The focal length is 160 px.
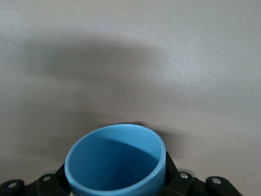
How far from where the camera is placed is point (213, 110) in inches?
5.97

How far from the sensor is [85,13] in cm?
13.2

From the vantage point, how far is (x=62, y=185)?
0.367ft

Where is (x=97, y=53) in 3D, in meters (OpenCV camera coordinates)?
(-0.031, -0.040, 0.140)

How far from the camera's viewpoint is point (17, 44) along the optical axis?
0.139 m

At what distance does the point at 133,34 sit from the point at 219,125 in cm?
12.0

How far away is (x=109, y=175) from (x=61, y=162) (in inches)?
2.23

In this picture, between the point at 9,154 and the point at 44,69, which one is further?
the point at 9,154

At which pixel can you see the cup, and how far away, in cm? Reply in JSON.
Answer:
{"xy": [116, 161], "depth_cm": 15.3}

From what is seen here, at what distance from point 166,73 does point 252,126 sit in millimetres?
102

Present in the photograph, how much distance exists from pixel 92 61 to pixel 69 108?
0.168 feet

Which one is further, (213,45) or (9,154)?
(9,154)

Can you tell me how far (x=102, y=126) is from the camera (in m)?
0.157

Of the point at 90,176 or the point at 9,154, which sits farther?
the point at 9,154

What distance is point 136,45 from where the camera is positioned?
138 mm

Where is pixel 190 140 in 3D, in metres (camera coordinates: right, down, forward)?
(0.059, 0.042, 0.159)

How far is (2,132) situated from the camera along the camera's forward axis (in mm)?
159

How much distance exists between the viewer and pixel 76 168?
0.120 m
